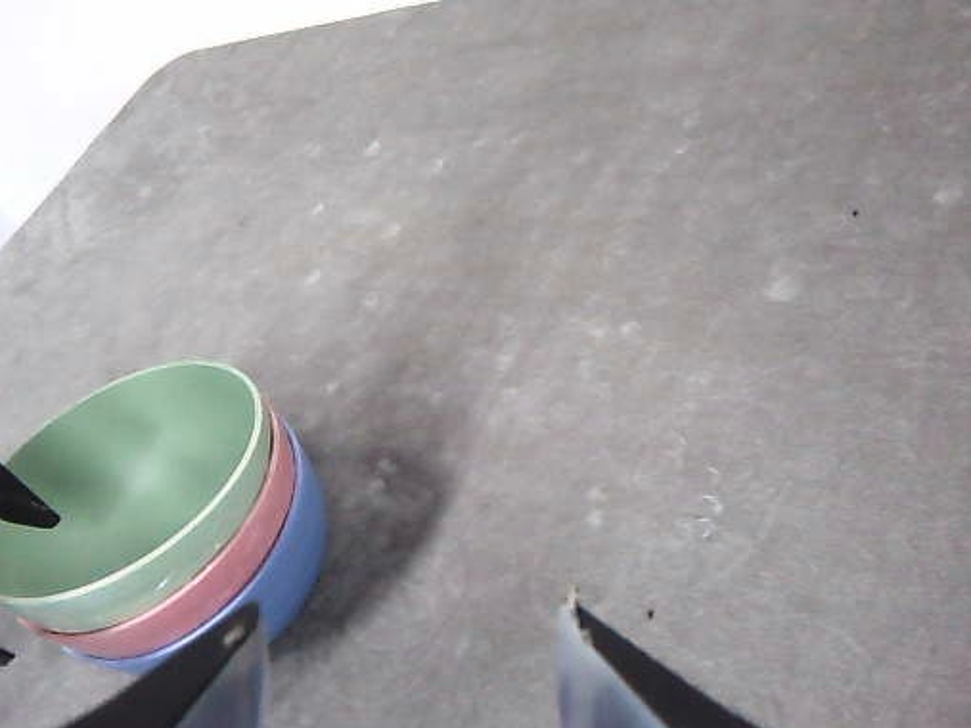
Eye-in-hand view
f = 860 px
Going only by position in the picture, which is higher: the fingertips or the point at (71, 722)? the fingertips
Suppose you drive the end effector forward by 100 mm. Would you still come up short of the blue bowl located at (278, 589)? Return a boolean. true
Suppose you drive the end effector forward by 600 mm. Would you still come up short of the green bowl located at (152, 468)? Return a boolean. false
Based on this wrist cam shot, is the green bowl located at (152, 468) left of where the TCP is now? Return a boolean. true
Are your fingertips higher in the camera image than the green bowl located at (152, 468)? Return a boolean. false
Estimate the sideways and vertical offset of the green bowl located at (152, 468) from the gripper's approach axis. 142 mm left, then 105 mm down
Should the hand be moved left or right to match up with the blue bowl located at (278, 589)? left
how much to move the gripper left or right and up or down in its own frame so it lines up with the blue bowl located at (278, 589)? 60 mm left, then 127 mm down
